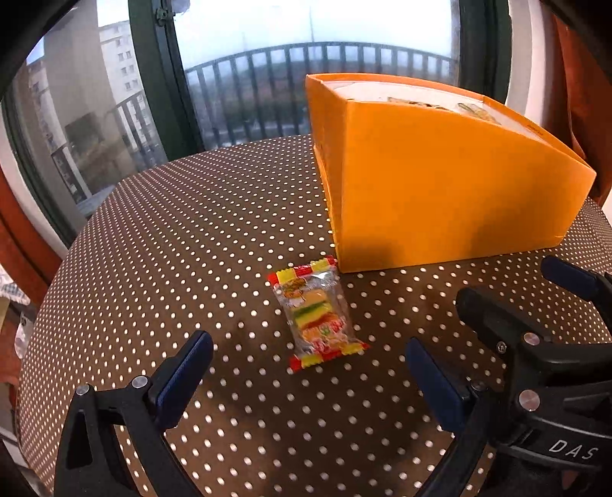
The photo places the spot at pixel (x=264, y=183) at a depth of 27.1 cm.
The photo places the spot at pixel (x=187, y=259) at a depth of 19.9 cm.
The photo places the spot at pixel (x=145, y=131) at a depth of 47.1 cm.
